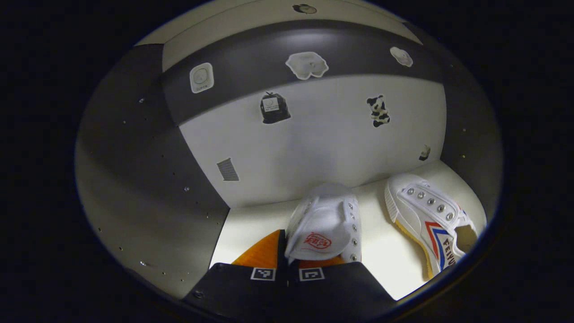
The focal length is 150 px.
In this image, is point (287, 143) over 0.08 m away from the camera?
Yes.
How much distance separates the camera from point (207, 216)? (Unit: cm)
19.5
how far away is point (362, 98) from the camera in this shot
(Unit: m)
0.140
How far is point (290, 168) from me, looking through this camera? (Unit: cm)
20.4
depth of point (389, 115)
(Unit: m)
0.147
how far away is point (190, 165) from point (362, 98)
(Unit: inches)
10.5
